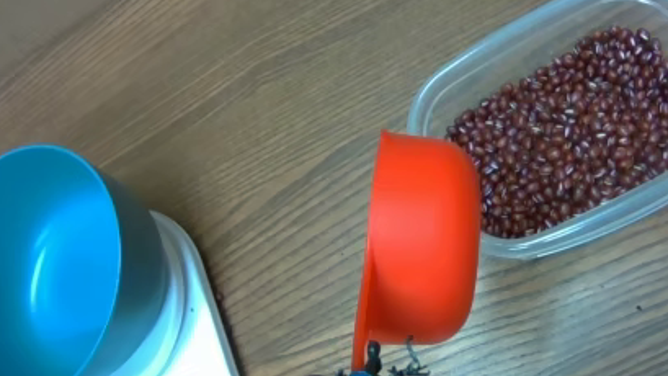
**What's the as-the-crow-flies distance from the spot at pixel (x=654, y=237) to the spot at pixel (x=280, y=35)? [inches]**
Approximately 12.2 in

**Along the viewing direction, how far away is the spot at pixel (x=485, y=257)? [inches]**
Approximately 13.0 in

**Where along the depth axis is the spot at pixel (x=490, y=48), counting from the camera? [inches]**
Approximately 11.3 in

**Is it the spot at pixel (x=368, y=192) or the spot at pixel (x=280, y=35) that's farther from the camera?**
The spot at pixel (x=280, y=35)

**Need depth of the spot at pixel (x=654, y=237) from the camera. [inches]**
Approximately 11.6 in

